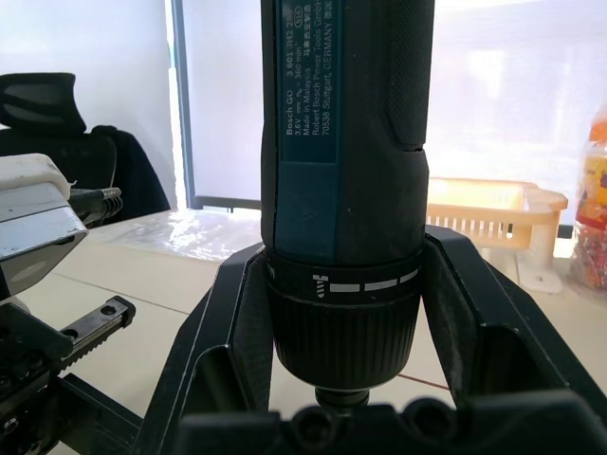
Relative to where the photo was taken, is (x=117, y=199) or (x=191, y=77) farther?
(x=191, y=77)

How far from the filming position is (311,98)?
0.071m

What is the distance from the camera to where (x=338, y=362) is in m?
0.087

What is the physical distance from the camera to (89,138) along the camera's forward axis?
909mm

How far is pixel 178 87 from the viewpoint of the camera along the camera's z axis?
998 mm

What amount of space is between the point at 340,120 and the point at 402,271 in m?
0.035

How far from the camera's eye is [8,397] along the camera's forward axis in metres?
0.112

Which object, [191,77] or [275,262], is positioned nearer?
[275,262]

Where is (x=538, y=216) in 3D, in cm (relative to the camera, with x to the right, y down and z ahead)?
(27.8, -1.0, 43.5)

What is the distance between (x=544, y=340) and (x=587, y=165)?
0.453 m

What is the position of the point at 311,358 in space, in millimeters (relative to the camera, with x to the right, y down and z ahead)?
(2, 32, 88)

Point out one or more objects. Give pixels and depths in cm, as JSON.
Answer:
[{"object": "screwdriver", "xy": [346, 142], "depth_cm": 7.1}]

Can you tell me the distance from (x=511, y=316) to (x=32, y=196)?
0.114 metres

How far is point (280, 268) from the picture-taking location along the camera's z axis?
0.083m

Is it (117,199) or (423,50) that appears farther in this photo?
(117,199)

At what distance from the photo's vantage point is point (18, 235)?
9.0cm

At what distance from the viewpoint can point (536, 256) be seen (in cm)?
44.8

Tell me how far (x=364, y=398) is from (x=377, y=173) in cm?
6.0
